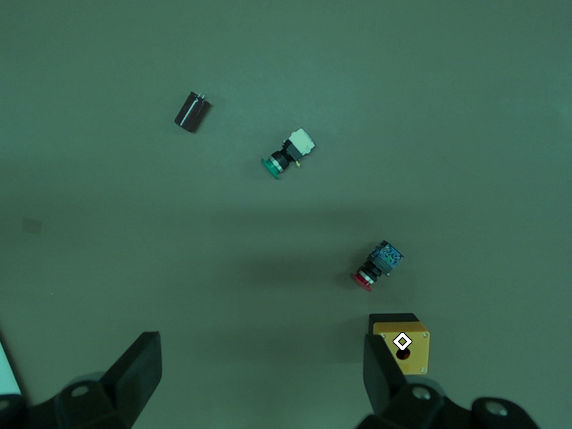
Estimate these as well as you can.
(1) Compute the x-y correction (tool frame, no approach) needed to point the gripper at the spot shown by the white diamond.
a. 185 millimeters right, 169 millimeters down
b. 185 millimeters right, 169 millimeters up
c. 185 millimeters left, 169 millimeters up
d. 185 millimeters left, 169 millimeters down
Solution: a
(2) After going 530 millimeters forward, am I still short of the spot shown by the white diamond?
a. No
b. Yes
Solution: a
